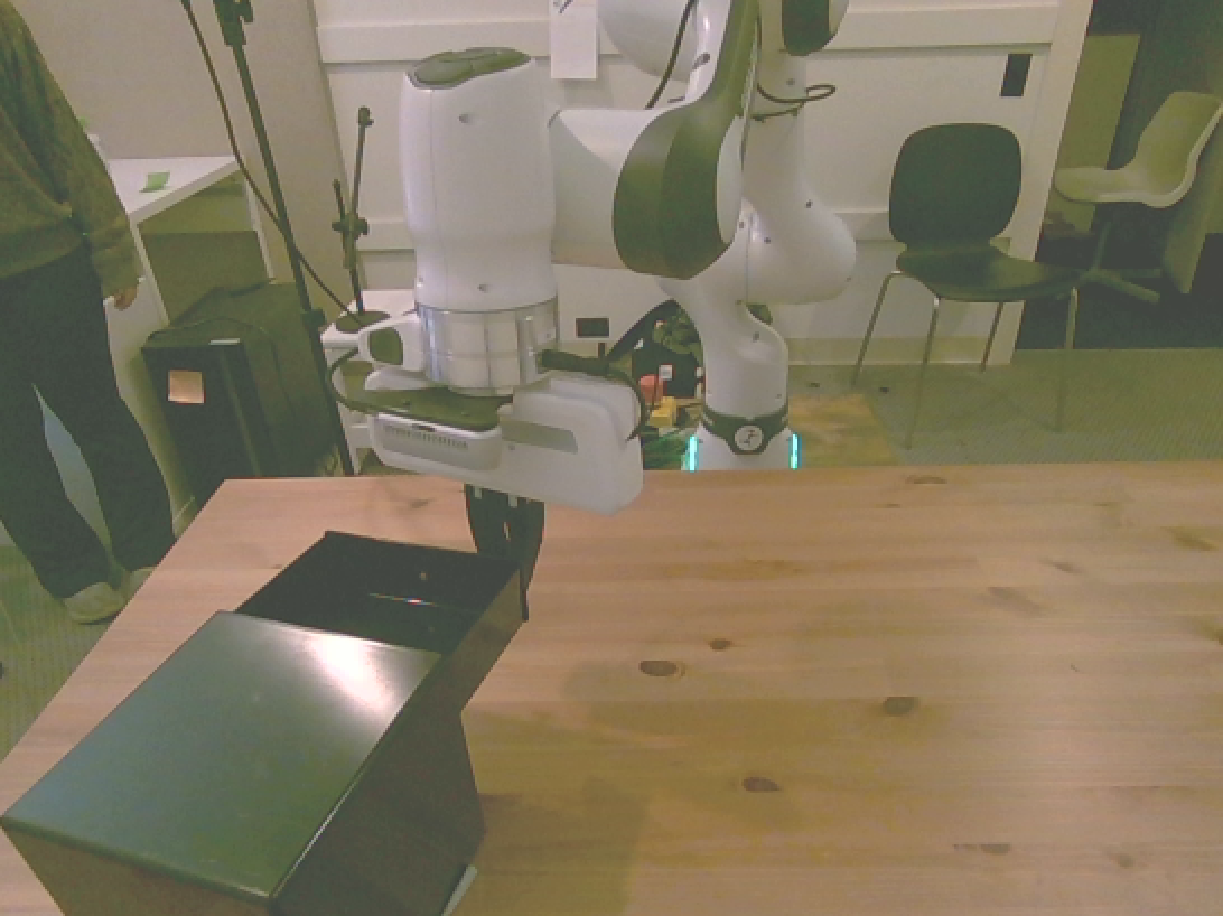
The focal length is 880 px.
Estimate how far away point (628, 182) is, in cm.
50.7
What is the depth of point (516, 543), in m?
0.593
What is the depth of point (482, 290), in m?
0.491
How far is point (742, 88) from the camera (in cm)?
55.2
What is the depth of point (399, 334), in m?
0.535
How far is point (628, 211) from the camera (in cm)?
51.3
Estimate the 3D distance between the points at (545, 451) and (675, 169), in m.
0.178
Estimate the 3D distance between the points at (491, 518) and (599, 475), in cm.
10.6
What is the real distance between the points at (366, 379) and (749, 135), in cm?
30.1
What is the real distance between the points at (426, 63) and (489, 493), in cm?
25.4
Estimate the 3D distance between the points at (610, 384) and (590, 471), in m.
0.053
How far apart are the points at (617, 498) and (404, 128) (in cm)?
23.3
